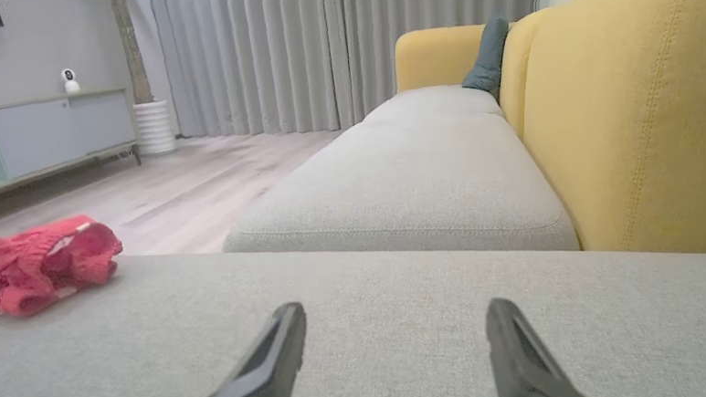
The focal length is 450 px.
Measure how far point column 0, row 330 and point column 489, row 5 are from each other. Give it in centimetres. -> The distance separating point column 0, row 330 and point column 489, row 5 is roughly 371.1 centimetres.
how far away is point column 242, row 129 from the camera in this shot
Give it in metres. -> The range from the camera to point column 242, row 129 is 4.241 metres.
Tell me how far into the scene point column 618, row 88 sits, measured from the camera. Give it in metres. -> Looking through the camera, point column 618, row 88 is about 0.561 metres away.
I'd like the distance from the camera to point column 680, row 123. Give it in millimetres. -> The distance from the camera to point column 680, row 123 is 491 millimetres.
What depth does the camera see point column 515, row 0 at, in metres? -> Seen from the camera, point column 515, row 0 lies at a depth of 3.472 metres.
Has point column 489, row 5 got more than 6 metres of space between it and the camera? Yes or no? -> no
